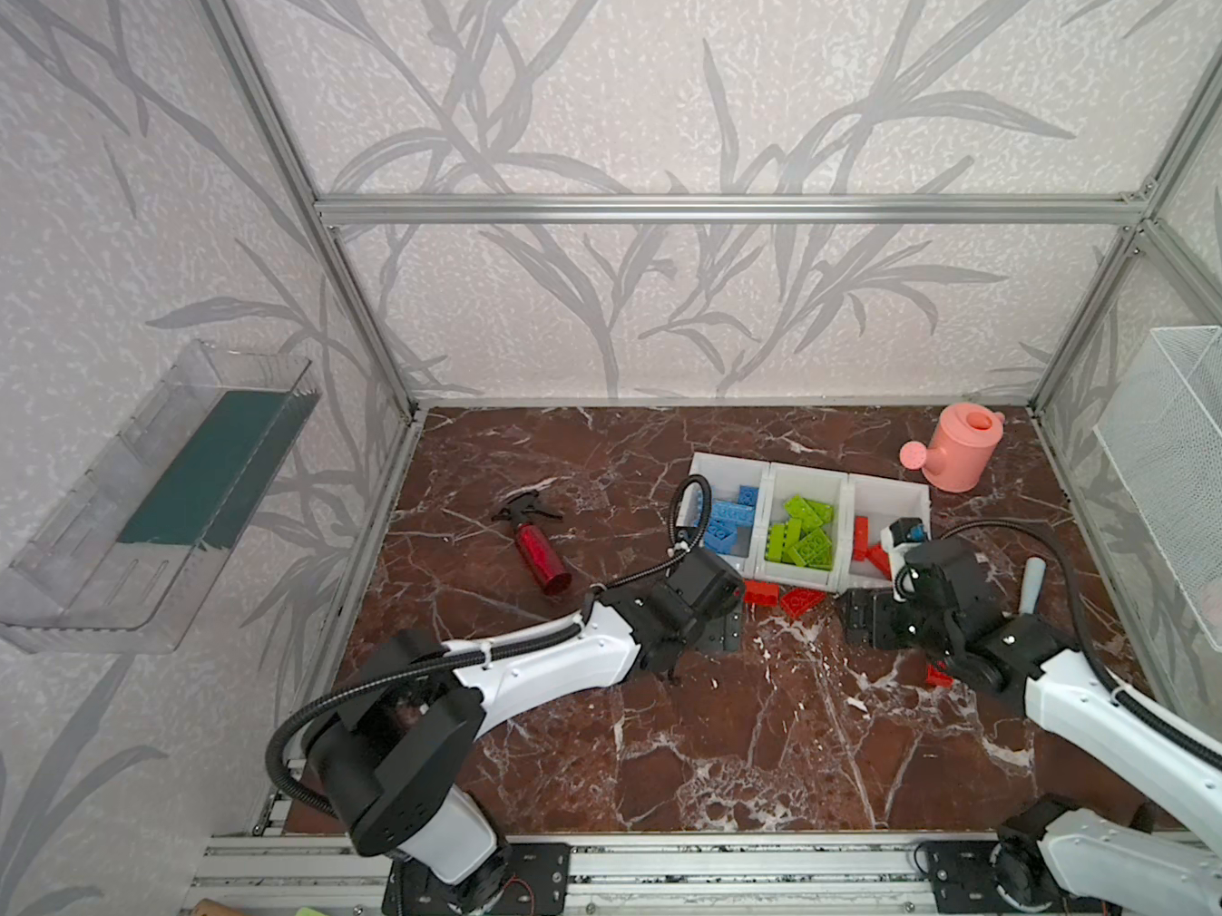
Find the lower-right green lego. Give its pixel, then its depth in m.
(794, 553), 0.968 m
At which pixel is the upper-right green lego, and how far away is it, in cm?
(798, 507), 105.8 cm
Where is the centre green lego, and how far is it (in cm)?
(816, 550), 98.2 cm
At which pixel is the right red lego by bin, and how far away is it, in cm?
(796, 603), 95.3 cm
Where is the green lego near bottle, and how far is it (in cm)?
(777, 533), 101.3 cm
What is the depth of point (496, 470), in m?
1.136
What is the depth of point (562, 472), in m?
1.133
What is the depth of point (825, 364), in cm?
121.5
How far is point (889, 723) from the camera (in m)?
0.868
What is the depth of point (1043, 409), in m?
1.253
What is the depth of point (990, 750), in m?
0.844
